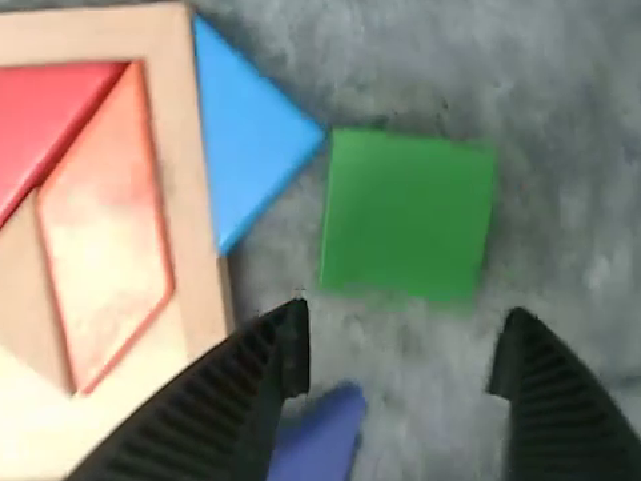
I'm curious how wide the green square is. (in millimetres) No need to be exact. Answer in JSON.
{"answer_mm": 35}
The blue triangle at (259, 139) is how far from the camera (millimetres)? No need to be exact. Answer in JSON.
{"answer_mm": 123}
